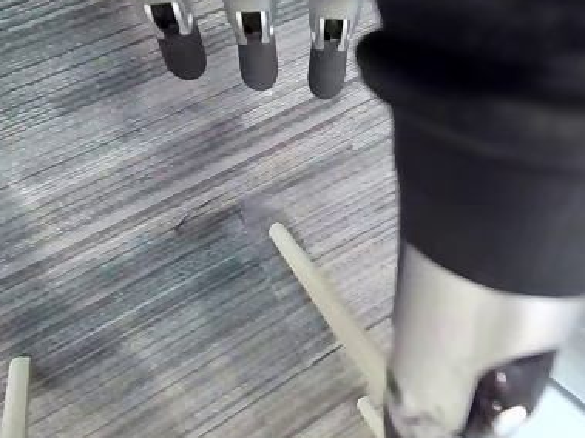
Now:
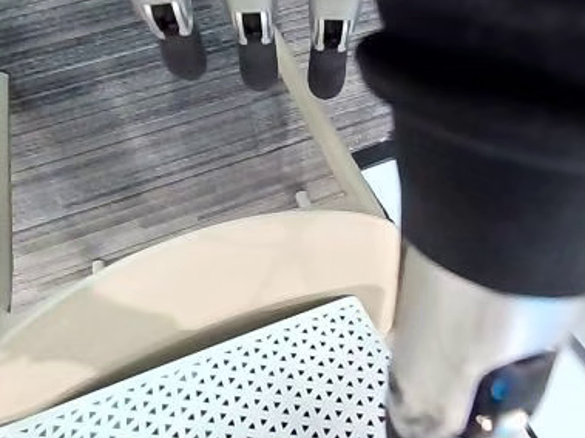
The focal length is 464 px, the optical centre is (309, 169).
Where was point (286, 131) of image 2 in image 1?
[328, 335]
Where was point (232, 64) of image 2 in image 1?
[257, 283]
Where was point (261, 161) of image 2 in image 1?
[309, 375]
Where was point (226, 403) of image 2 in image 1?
out of view
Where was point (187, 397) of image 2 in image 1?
out of view
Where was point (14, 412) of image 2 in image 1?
out of view
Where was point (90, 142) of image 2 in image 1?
[121, 405]
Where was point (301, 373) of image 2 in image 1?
out of view
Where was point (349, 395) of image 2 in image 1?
out of view
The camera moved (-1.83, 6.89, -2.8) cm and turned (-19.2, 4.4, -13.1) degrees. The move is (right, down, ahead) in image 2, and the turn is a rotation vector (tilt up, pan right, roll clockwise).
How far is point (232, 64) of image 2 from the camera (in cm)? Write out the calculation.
Match in image 1: (257, 283)
Lens distortion: small
Corrected for the turn = (257, 283) rotated by (19.2, -4.4, 13.1) degrees = (215, 108)
Parallax in y = 108 - 64 = 44 px
Pixels from centre = 108 - 169 = -61 px
Depth = (focal length × move down - pixels from centre × move ahead) / parallax = (464 × 6.89 - (-61) × (-2.8)) / 44 = (3196.96 - 170.8) / 44 = 3026.16 / 44 = 68.8 cm
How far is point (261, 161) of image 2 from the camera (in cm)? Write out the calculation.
Match in image 1: (309, 375)
Lens distortion: small
Corrected for the turn = (309, 375) rotated by (19.2, -4.4, 13.1) degrees = (248, 201)
Parallax in y = 201 - 161 = 40 px
Pixels from centre = 201 - 169 = 32 px
Depth = (focal length × move down - pixels from centre × move ahead) / parallax = (464 × 6.89 - 32 × (-2.8)) / 40 = (3196.96 - (-89.6)) / 40 = 3286.56 / 40 = 82.2 cm
